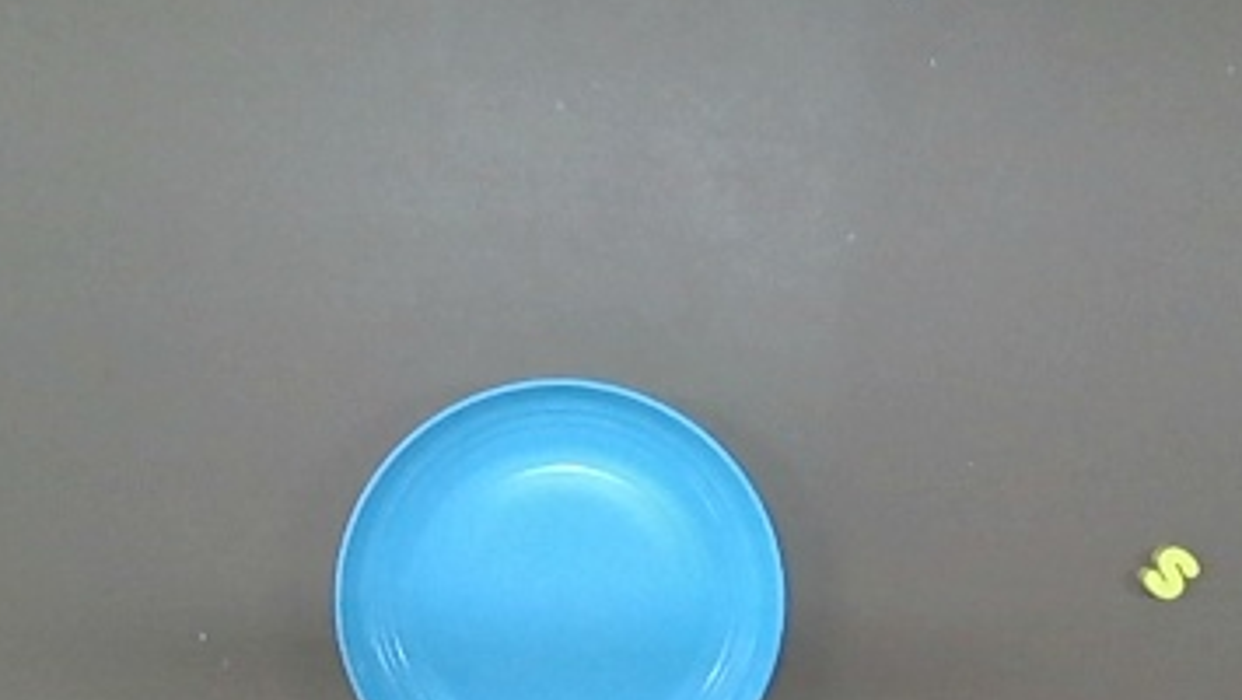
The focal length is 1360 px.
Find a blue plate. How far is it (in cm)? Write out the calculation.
Location: (561, 568)
Endpoints: (337, 602), (781, 602)
Apparent span = 781 − 337 = 444 px
Physical span ≈ 19.6 cm
Distance from the camera = focal length × physical span / apparent span = 1360 × 19.6 / 444 = 60.0 cm
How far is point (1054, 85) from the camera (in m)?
0.605
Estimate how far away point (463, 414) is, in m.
0.589
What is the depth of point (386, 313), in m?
0.607
